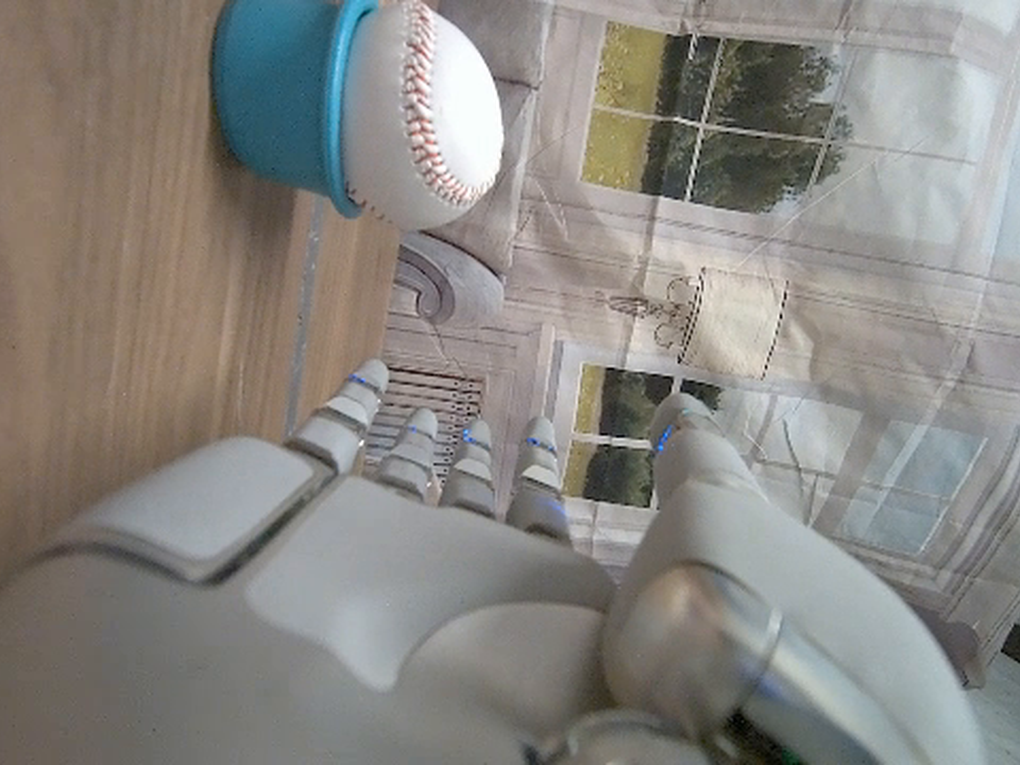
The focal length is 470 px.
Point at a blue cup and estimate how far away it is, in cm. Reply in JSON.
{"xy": [283, 39], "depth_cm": 15.6}
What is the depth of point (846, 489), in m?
0.630
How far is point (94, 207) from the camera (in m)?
0.122
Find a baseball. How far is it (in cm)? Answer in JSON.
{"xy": [419, 96], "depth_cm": 15.5}
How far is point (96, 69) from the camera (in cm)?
11.6
